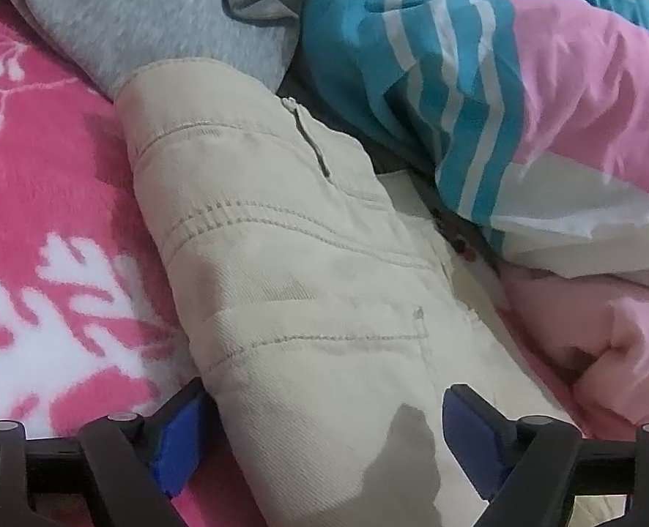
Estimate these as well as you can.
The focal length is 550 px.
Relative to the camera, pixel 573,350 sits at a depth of 34.6 cm.
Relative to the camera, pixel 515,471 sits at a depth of 8.0 cm.
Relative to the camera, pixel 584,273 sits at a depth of 32.8 cm.
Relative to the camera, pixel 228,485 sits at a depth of 12.6 cm.
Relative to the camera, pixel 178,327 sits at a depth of 16.4 cm.
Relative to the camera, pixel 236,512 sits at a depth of 12.2 cm.
